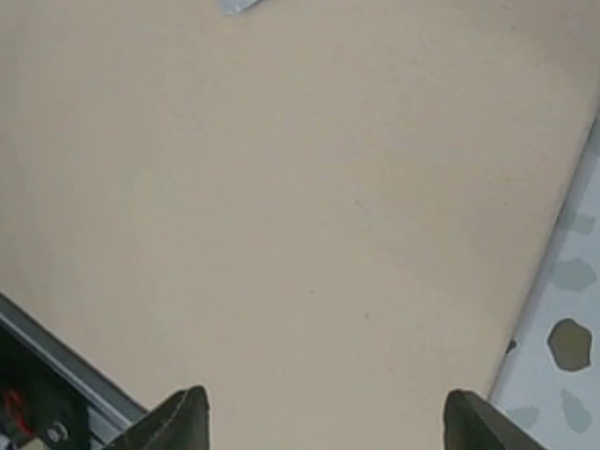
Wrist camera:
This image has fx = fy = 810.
From the camera's point of view, is the point at column 451, row 194 more than 20 in away?
no

Say the depth of the point at column 500, row 315. Use a full sentence.
The point at column 500, row 315 has a depth from the camera of 9.8 in.

What's the camera's distance to the point at column 116, row 426? Use a full sentence.
The point at column 116, row 426 appears at a camera distance of 18.7 in.

what depth is the point at column 586, row 58 at
Use a full sentence.
Looking through the camera, the point at column 586, row 58 is about 7.9 in away.

Given the point at column 185, row 379 and the point at column 346, row 430, return the one farther from the camera. Use a full sentence.
Between the point at column 346, row 430 and the point at column 185, row 379, the one that lies farther from the camera is the point at column 185, row 379.

What depth would a depth sensor at the camera report for the point at column 9, row 70? Use a full sentence.
From the lens, the point at column 9, row 70 is about 15.0 in away.

